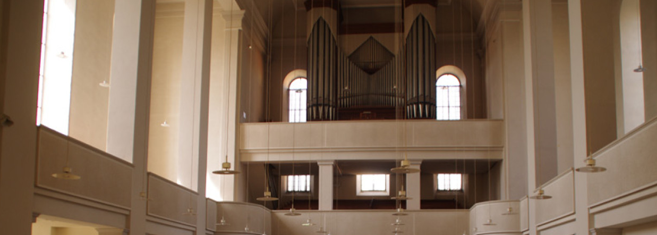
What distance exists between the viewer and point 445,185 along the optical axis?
27.8 meters

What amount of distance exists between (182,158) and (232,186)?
13.8 ft

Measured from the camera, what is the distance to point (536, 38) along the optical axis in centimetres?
1801

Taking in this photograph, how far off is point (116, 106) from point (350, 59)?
13073 millimetres

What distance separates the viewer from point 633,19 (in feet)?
57.2

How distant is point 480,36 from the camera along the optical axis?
26788 millimetres

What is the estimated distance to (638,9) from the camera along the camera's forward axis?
56.1 ft

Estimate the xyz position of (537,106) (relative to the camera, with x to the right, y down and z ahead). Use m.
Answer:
(5.35, -0.28, 17.92)

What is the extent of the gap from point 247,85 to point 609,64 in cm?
1329

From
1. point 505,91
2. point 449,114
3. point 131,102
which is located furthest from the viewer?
point 449,114

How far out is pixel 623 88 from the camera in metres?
17.2

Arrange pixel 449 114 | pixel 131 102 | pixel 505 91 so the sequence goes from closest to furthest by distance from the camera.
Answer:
pixel 131 102
pixel 505 91
pixel 449 114

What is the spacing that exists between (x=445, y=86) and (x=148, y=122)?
1455 cm

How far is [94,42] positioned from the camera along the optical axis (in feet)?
61.1

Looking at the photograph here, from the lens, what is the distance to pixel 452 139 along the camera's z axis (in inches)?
908

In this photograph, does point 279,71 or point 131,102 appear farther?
point 279,71

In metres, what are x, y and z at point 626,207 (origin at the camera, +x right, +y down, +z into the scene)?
(5.16, 1.55, 12.13)

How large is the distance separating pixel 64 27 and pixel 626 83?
14.0m

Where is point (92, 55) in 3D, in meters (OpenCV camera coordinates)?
(-6.19, -1.62, 18.49)

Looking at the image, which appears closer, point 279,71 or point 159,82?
point 159,82

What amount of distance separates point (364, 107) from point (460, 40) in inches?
195

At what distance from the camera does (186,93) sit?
61.1ft

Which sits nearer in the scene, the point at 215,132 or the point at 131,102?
the point at 131,102
